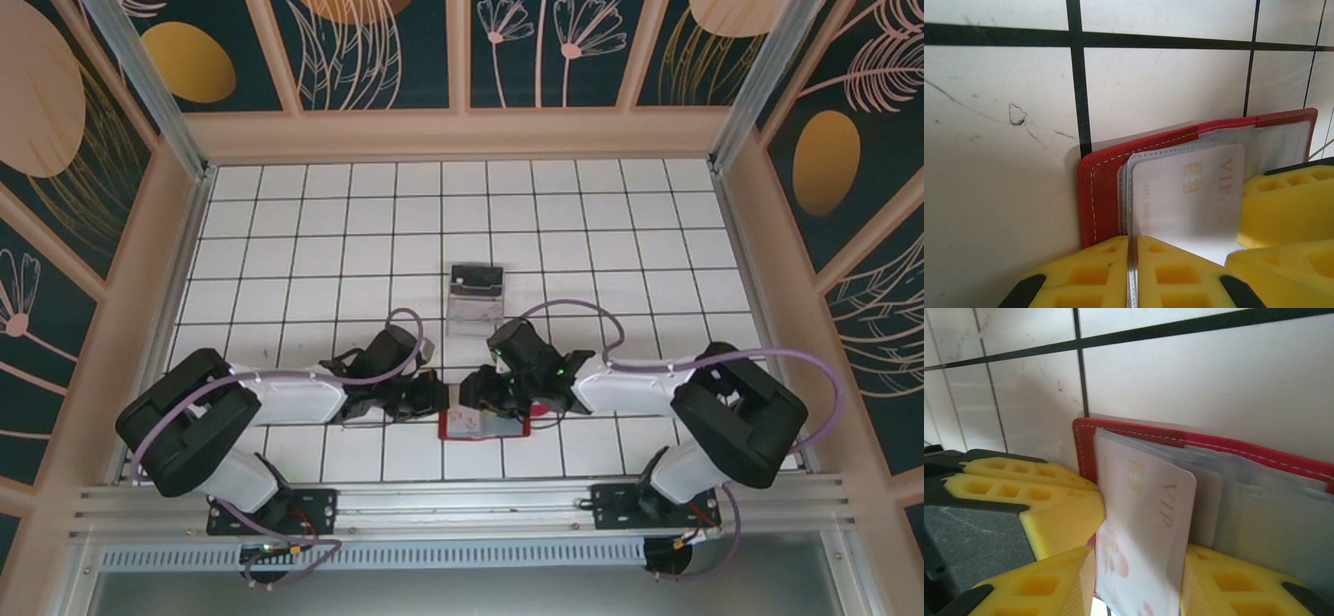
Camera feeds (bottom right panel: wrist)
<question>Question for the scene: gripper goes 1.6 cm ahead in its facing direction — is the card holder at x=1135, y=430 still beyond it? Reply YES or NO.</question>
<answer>YES</answer>
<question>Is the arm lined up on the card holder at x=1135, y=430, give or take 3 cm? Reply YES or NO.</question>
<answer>NO</answer>
